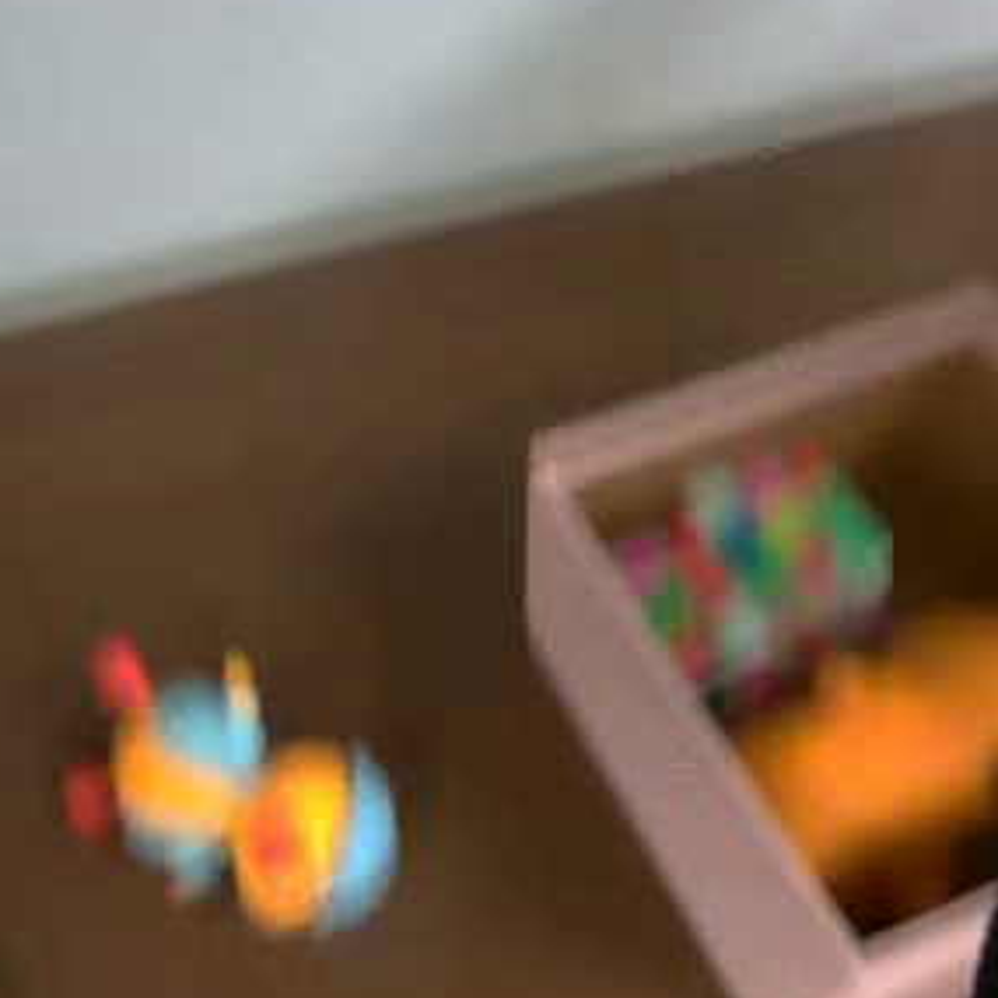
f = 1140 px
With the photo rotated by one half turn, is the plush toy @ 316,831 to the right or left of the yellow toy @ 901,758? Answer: right
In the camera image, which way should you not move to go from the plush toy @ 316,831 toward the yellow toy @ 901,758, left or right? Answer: left
